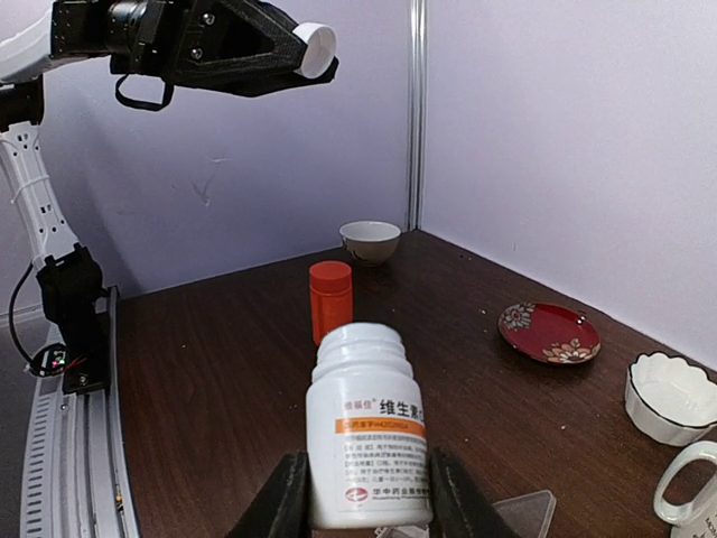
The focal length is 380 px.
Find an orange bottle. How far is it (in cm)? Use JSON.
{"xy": [329, 277], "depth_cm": 44.8}
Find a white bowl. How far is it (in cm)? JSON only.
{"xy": [670, 397], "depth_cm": 35.0}
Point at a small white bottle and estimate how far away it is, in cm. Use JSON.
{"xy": [364, 406], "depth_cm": 8.6}
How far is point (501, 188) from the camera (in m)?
0.742
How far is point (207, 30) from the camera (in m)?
0.171
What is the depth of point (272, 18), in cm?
16.3
